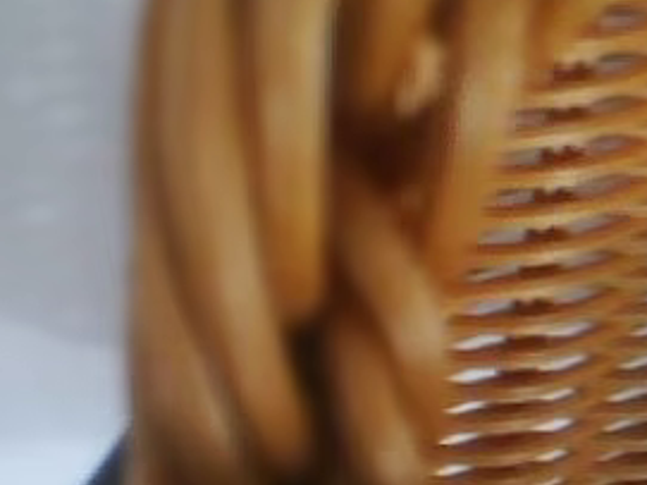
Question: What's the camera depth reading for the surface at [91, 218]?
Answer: 20.4 cm

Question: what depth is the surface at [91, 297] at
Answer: 21.0 cm

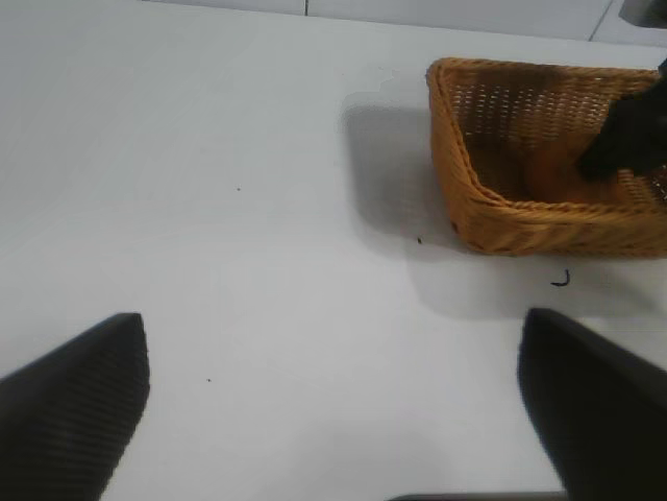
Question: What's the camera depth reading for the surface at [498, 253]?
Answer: 44.6 cm

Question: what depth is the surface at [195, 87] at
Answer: 56.3 cm

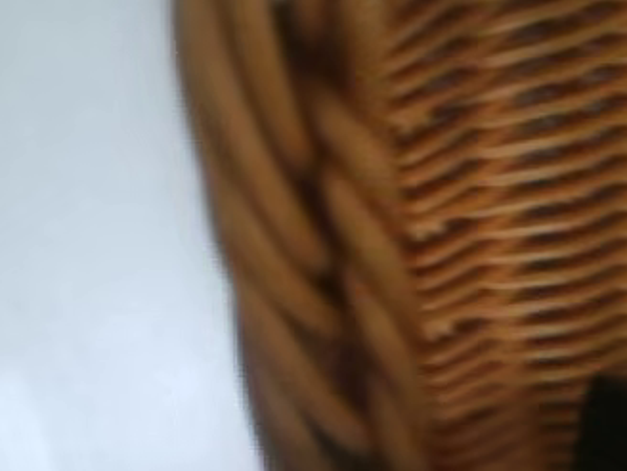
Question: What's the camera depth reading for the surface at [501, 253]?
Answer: 16.7 cm

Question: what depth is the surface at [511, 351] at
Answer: 17.6 cm

